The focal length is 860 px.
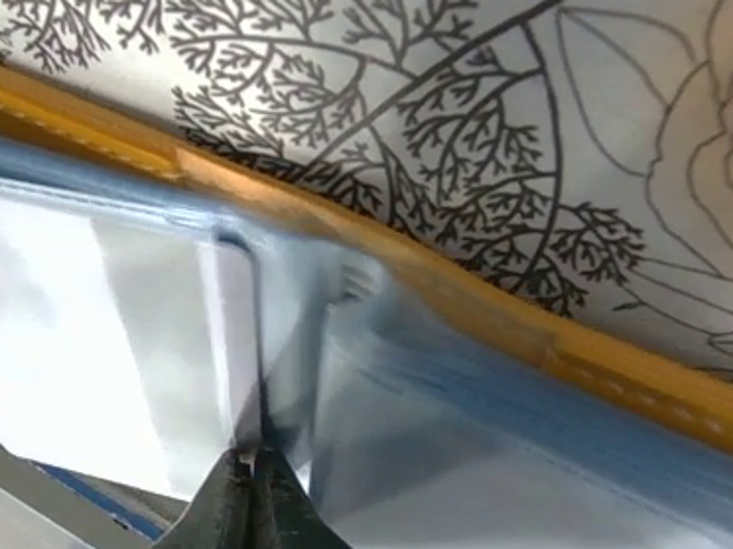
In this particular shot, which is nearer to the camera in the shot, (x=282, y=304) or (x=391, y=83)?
(x=391, y=83)

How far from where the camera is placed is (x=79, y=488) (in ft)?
0.73

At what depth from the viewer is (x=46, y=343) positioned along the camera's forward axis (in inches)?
4.93

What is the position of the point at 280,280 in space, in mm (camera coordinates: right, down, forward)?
(-10, 1, 100)

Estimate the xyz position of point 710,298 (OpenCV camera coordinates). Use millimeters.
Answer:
(30, 2, 80)

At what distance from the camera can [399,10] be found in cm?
7.1

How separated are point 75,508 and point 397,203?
19.1cm

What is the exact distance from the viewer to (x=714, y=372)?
0.287 feet

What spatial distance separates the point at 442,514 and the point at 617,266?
0.05m

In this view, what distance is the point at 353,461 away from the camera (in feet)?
0.38

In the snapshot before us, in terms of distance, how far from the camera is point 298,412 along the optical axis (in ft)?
0.40

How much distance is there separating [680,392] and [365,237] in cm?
3.5

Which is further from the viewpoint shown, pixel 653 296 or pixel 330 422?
pixel 330 422

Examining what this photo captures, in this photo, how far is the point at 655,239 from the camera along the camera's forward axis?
0.255 feet

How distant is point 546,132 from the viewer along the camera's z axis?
74mm

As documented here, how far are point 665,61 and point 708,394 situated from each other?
36 millimetres

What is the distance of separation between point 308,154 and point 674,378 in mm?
43

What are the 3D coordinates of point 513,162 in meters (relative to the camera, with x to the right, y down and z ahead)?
(0.012, -0.010, 0.078)

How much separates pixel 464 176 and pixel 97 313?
5.9cm

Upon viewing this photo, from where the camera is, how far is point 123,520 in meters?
0.22
